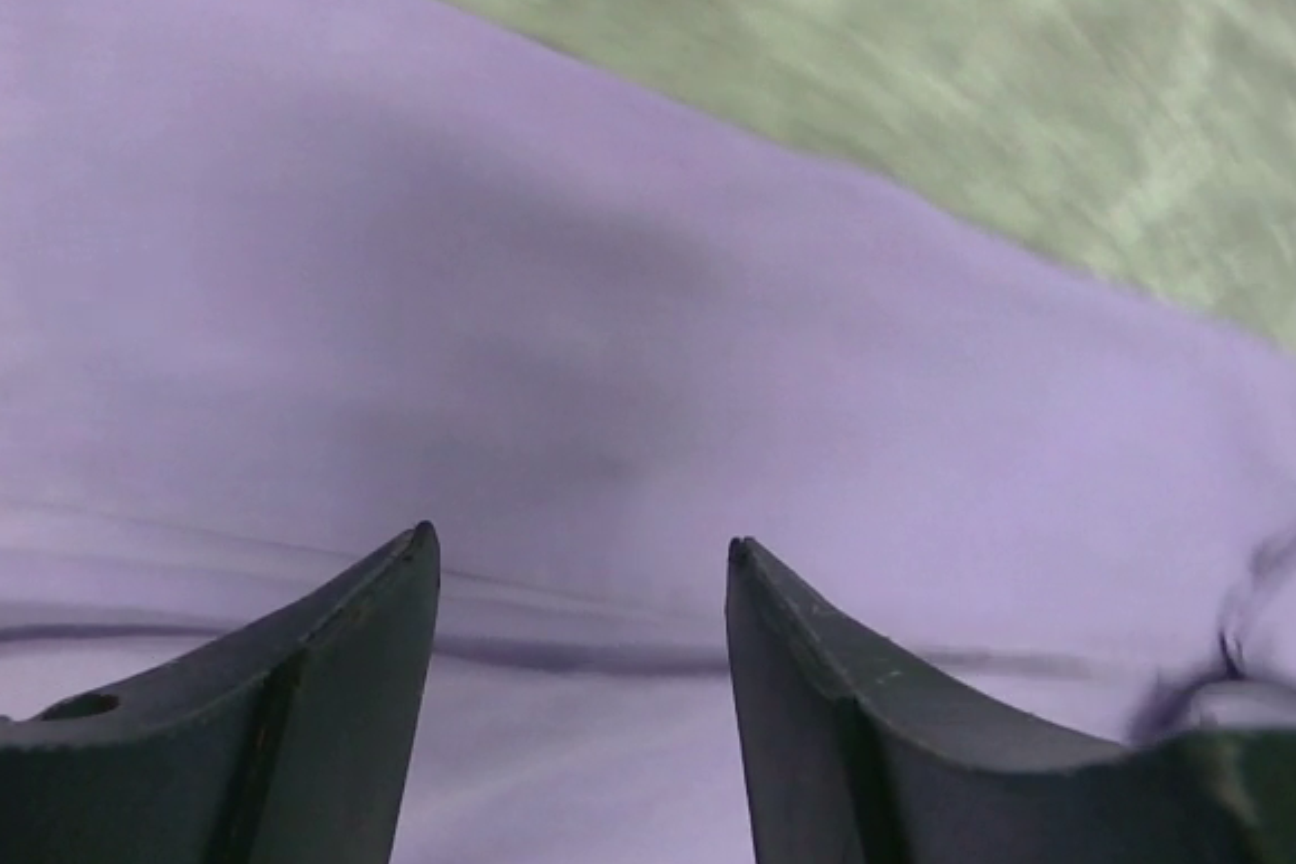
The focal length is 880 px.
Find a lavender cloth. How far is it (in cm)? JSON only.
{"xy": [293, 264], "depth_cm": 17.1}
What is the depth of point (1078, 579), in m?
0.306
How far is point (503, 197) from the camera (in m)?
0.183
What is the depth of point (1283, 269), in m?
0.298
